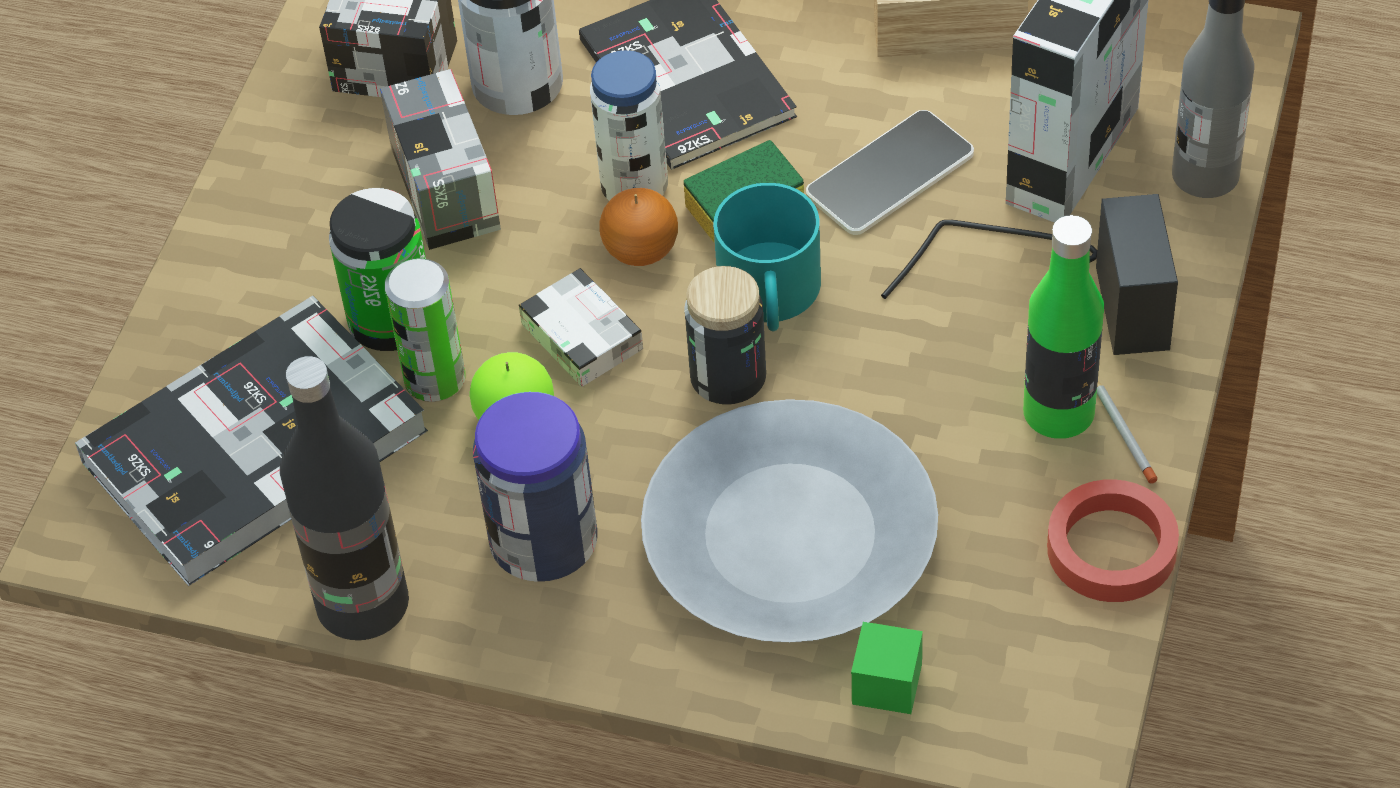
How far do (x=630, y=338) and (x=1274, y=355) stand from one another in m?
1.35

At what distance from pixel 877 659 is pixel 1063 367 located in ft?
0.97

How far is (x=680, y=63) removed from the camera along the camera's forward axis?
2.81 m

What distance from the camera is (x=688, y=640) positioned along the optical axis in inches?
96.10

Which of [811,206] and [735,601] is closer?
[735,601]

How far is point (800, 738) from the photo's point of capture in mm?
2380

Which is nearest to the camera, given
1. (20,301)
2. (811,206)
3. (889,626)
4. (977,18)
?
(889,626)

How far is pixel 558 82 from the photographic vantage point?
2797 millimetres

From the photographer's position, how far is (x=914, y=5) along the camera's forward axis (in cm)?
277.1

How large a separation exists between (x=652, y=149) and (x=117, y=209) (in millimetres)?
1476

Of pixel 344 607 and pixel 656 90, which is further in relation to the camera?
pixel 656 90

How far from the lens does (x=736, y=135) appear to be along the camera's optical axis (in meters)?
2.76

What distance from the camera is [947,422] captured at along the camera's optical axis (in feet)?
8.40

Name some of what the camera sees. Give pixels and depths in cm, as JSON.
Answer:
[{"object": "pen", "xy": [1126, 434], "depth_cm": 253.4}]

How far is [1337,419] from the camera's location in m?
3.66

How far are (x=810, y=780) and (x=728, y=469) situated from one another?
936 millimetres

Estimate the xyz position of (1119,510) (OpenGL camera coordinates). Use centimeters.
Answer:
(34.3, -9.5, -249.6)

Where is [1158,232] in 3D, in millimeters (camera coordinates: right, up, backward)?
(383, 135, -2557)
